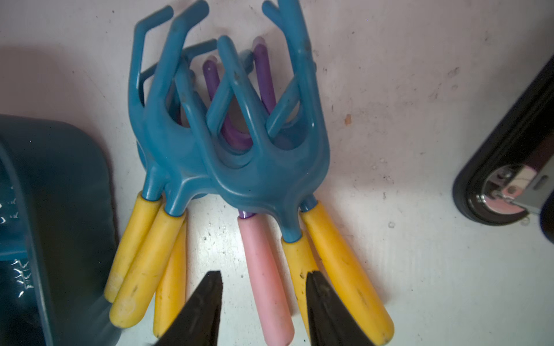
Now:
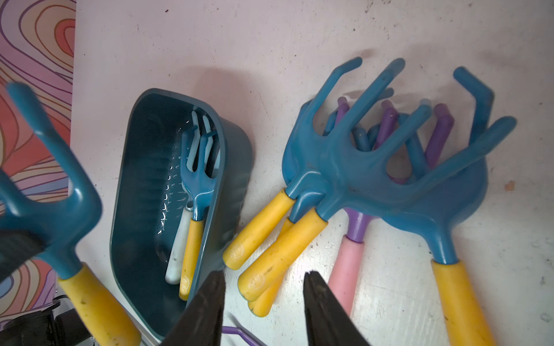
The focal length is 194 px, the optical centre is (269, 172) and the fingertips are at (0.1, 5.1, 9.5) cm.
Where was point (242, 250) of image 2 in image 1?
[121, 279]
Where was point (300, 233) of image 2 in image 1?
[155, 240]
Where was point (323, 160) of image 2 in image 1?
[154, 149]
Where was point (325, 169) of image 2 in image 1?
[160, 160]
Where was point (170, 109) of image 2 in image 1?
out of view
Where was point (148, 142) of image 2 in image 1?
out of view
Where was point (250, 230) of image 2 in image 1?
[121, 253]
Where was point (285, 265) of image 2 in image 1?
[153, 277]
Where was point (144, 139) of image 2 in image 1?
out of view
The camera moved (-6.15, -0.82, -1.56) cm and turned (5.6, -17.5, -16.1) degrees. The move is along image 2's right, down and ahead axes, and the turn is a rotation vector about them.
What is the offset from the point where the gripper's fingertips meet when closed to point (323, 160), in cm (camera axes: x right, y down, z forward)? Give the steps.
In image 1: (154, 149)
Lens distortion: small
With the camera's turn undone = (154, 149) rotated by (-5.6, 17.5, 16.1) degrees = (231, 150)
Shift in x = 231 - 323 = -92 px
Pixels from centre = 231 - 269 = -38 px
Depth = (focal length × move right - pixels from centre × move ahead) / shift = (194 × (-6.15) - (-38) × (-1.56)) / (-92) = (-1193.1 - 59.28) / (-92) = -1252.38 / (-92) = 13.6 cm
Right of the camera = (x - centre x) × depth / focal length = (323 - 269) × 13.6 / 194 = 3.8 cm
Down from the camera = (y - centre y) × depth / focal length = (160 - 172) × 13.6 / 194 = -0.8 cm
From the fingertips = (right, down, depth) - fingertips = (3.8, -0.8, 13.6) - (0.1, 5.1, 9.5) = (3.7, -5.9, 4.1) cm
Between the fingers? no
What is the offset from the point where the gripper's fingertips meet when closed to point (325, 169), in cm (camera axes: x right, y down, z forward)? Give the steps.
In image 1: (160, 160)
Lens distortion: small
With the camera's turn undone = (160, 160) rotated by (-5.6, 17.5, 16.1) degrees = (232, 160)
Shift in x = 232 - 325 = -93 px
Pixels from centre = 232 - 269 = -37 px
Depth = (focal length × move right - pixels from centre × move ahead) / shift = (194 × (-6.15) - (-37) × (-1.56)) / (-93) = (-1193.1 - 57.72) / (-93) = -1250.82 / (-93) = 13.4 cm
Right of the camera = (x - centre x) × depth / focal length = (325 - 269) × 13.4 / 194 = 3.9 cm
Down from the camera = (y - centre y) × depth / focal length = (169 - 172) × 13.4 / 194 = -0.2 cm
From the fingertips = (right, down, depth) - fingertips = (3.9, -0.2, 13.4) - (0.1, 5.1, 9.5) = (3.8, -5.3, 3.9) cm
Between the fingers? no
